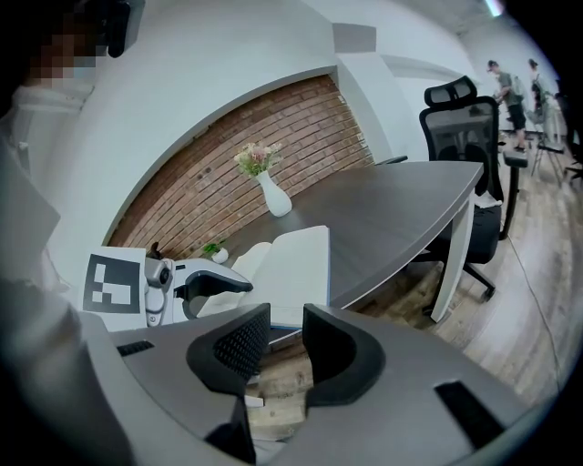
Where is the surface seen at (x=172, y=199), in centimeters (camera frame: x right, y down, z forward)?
(-78.3, -25.2, 74.9)

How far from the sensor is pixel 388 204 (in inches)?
9.32

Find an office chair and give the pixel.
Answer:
[465,136]

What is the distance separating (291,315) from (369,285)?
3.95 inches

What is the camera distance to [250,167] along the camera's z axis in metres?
0.488

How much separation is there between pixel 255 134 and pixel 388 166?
2.443 feet

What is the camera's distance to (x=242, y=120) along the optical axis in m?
0.671

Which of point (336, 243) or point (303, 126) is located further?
point (303, 126)

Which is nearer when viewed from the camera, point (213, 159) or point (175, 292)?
point (175, 292)

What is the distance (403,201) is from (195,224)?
105.4 centimetres

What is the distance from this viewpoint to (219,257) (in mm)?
471

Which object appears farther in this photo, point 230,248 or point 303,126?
point 303,126

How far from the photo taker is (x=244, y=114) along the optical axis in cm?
65.8

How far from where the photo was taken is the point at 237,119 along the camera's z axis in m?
0.663

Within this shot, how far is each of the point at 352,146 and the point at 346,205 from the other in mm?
787

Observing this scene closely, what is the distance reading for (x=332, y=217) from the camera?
32.6 centimetres

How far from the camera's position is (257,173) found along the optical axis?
512mm

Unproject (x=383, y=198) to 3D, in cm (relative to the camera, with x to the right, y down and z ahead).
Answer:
(21.0, -8.4, 26.2)

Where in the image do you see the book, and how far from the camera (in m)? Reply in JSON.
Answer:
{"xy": [291, 263], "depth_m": 0.231}
